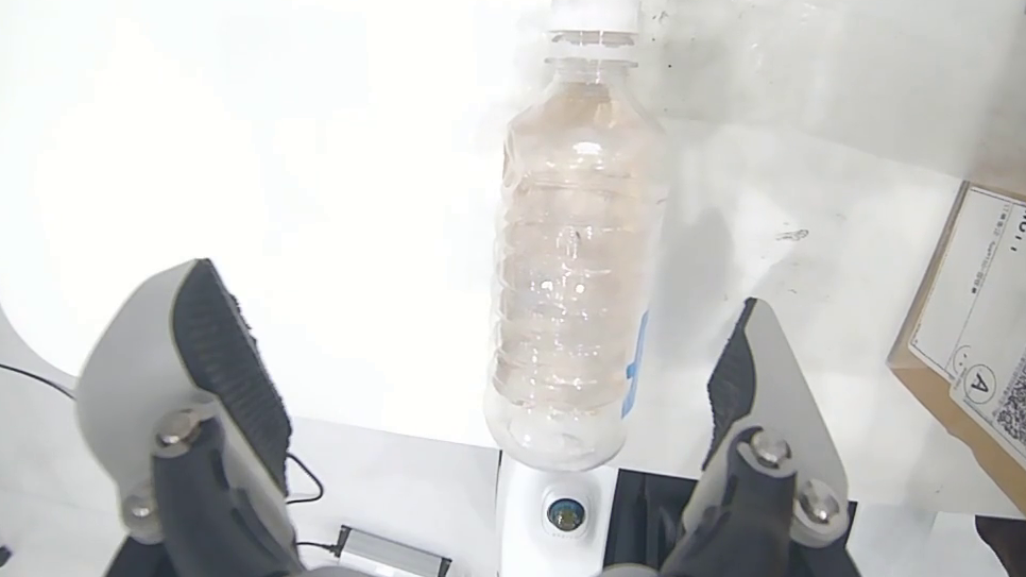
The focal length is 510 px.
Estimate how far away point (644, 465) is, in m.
0.288
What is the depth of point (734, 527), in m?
0.073
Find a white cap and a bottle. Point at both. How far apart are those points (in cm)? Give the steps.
White cap: pixel (584, 10), depth ≈ 15.8 cm
Bottle: pixel (584, 169), depth ≈ 17.0 cm
Difference in the image plane ≈ 4.8 cm
Depth difference = 17.0 - 15.8 = 1.2 cm
Straight-line distance = √(difference in the image plane² + depth difference²) = √(4.8² + 1.2²) = 4.9 cm
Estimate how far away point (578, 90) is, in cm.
17.9
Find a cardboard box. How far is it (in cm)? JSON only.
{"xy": [1005, 329], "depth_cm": 17.4}
